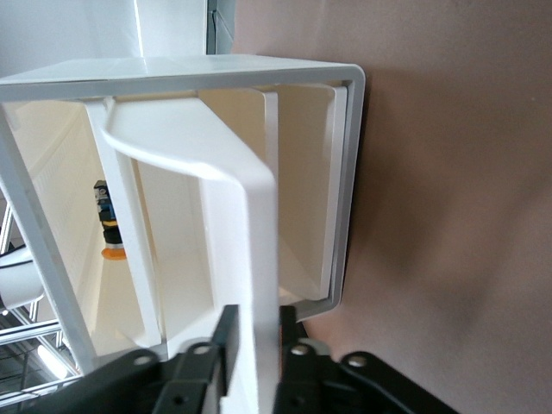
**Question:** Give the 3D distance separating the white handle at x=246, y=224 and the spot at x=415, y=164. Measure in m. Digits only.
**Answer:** 0.186

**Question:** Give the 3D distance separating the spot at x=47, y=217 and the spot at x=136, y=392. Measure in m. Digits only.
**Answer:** 0.228

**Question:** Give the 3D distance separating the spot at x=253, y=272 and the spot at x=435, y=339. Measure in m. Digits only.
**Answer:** 0.208

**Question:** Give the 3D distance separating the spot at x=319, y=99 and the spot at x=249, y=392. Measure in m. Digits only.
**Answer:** 0.262

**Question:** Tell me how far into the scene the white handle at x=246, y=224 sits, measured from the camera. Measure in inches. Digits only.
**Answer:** 5.2

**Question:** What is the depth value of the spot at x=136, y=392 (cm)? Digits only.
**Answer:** 10.3

